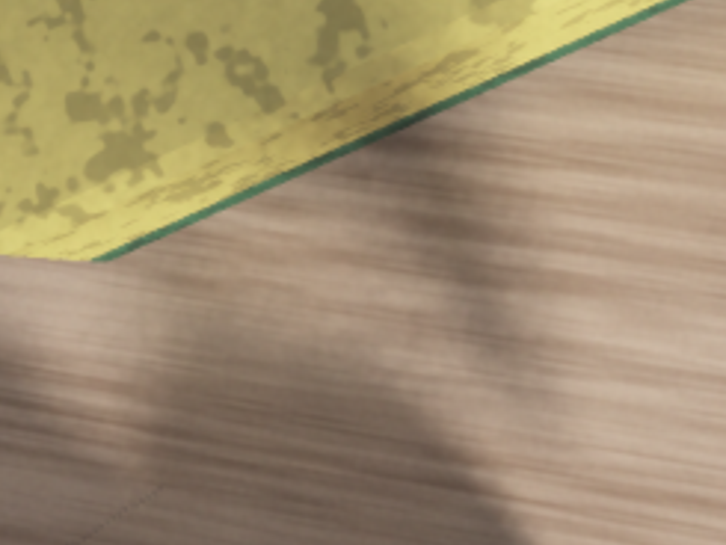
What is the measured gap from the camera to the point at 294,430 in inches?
6.28

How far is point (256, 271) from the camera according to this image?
0.527 ft

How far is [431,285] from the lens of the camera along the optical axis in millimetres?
157

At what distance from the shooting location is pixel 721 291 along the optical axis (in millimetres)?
152

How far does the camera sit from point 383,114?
0.143 m

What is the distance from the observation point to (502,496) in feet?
0.509

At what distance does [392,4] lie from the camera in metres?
0.126

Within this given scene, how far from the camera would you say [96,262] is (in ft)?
0.538
